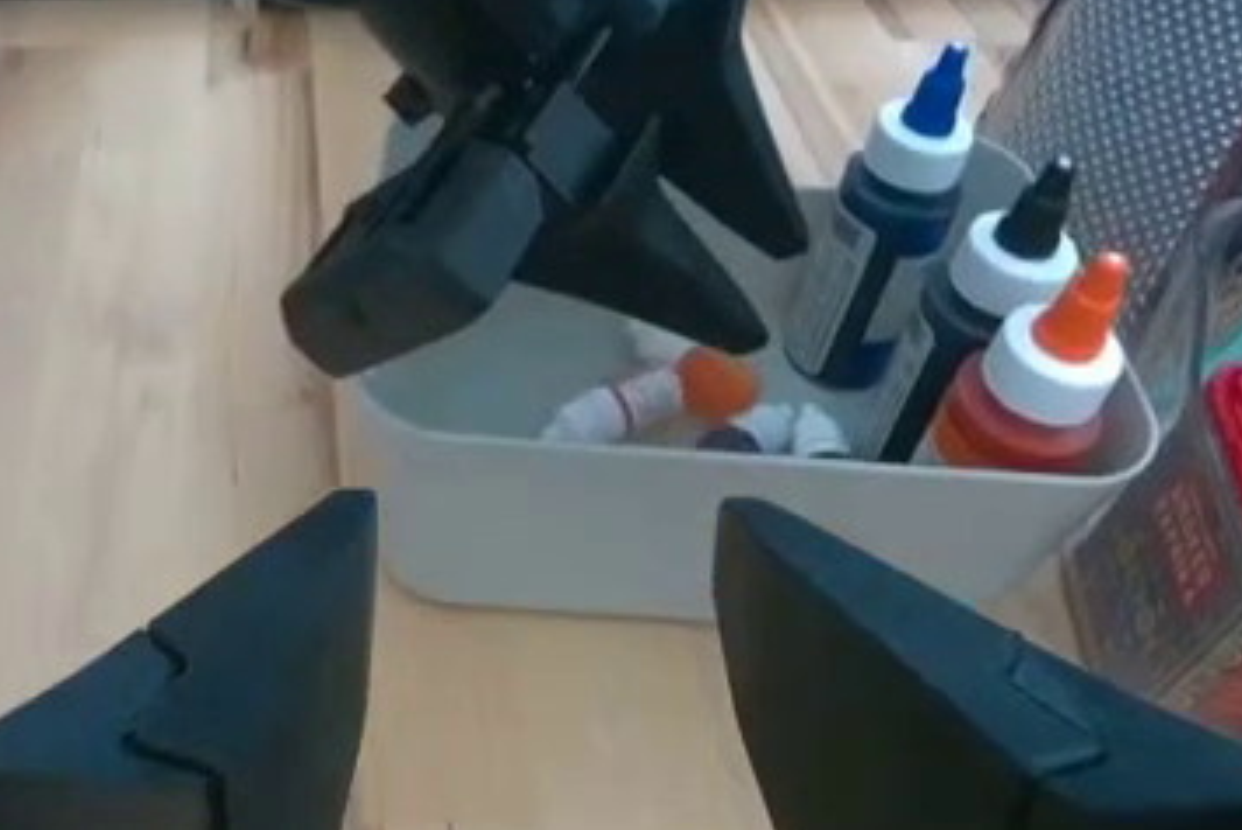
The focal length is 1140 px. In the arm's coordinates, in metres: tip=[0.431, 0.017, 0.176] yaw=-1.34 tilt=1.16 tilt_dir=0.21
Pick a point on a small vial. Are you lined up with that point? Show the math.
Small vial: at (708, 386)
Going straight down, the gripper lands: below the picture
Gap right in the picture ~ 0.074 m
Gap up in the picture ~ 0.182 m
Picture right, in the arm's axes = (cos(yaw), sin(yaw)) = (cos(-1.34), sin(-1.34)) = (0.229, -0.973)
Picture up, in the arm's axes = (-sin(yaw), cos(yaw)) = (0.973, 0.229)
Move = gap right * picture right + gap up * picture up = 0.074 * (0.229, -0.973) + 0.182 * (0.973, 0.229) = (0.194, -0.030) m
New position = tip + move = (0.431, 0.017) + (0.194, -0.030) = (0.625, -0.013) m
Length of the move = sqrt(0.194**2 + (-0.030)**2) = 0.196 m
Lined up (within 0.02 m)? 0.196 >= 0.02, so no
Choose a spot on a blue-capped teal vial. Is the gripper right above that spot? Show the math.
Blue-capped teal vial: at (879, 232)
Going straight down, the gripper lands: below the picture
Gap right in the picture ~ 0.116 m
Gap up in the picture ~ 0.195 m
Picture right, in the arm's axes = (cos(yaw), sin(yaw)) = (cos(-1.34), sin(-1.34)) = (0.229, -0.973)
Picture up, in the arm's axes = (-sin(yaw), cos(yaw)) = (0.973, 0.229)
Move = gap right * picture right + gap up * picture up = 0.116 * (0.229, -0.973) + 0.195 * (0.973, 0.229) = (0.216, -0.068) m
New position = tip + move = (0.431, 0.017) + (0.216, -0.068) = (0.647, -0.051) m
Length of the move = sqrt(0.216**2 + (-0.068)**2) = 0.226 m
Lined up (within 0.02 m)? 0.226 >= 0.02, so no
